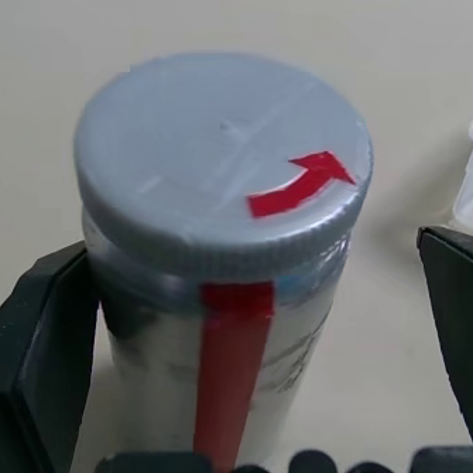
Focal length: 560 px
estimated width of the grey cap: 4.5cm.
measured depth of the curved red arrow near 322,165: 8.2cm.
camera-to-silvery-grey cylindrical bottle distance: 8.2cm.
